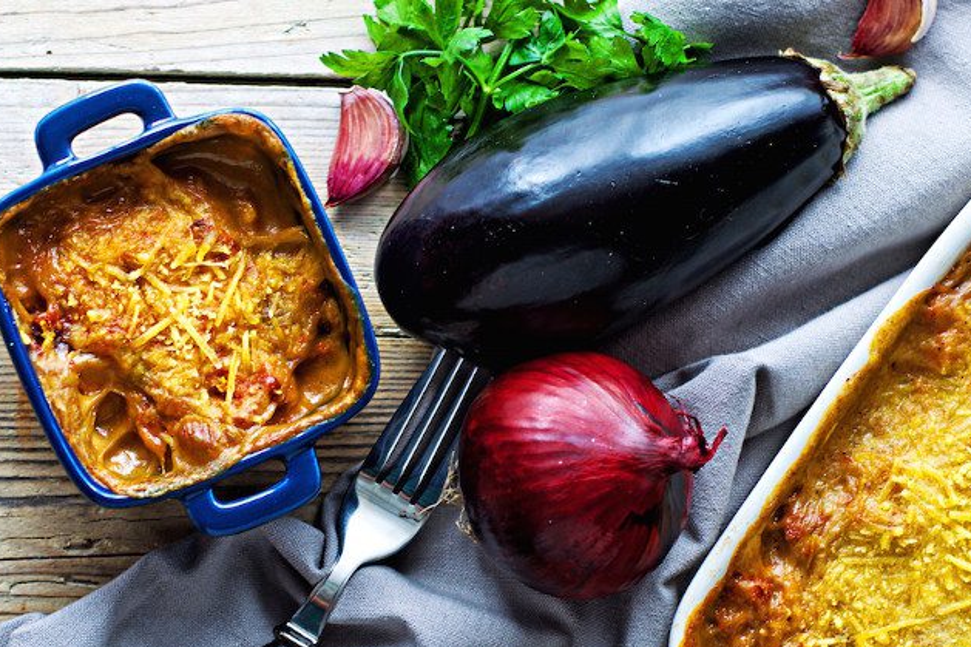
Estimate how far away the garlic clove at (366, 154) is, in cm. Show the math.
Edge pixels: (360, 86), (339, 205)
Real span ≈ 3.9 cm
Apparent span = √((360 − 339)² + (205 − 86)²) = 121 px
Focal length ≈ 2170 px
Distance from the camera = focal length × real span ÷ apparent span = 2170 × 3.9 ÷ 121 = 69.9 cm
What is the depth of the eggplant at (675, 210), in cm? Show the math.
Edge pixels: (425, 342), (899, 68)
Real span ≈ 16.8 cm
Apparent span = √((899 − 425)² + (342 − 68)²) = 547 px
Distance from the camera = focal length × real span ÷ apparent span = 2170 × 16.8 ÷ 547 = 66.6 cm
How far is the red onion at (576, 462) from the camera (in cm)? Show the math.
Edge pixels: (473, 401), (678, 537)
Real span ≈ 7.4 cm
Apparent span = √((678 − 473)² + (537 − 401)²) = 246 px
Distance from the camera = focal length × real span ÷ apparent span = 2170 × 7.4 ÷ 246 = 65.3 cm
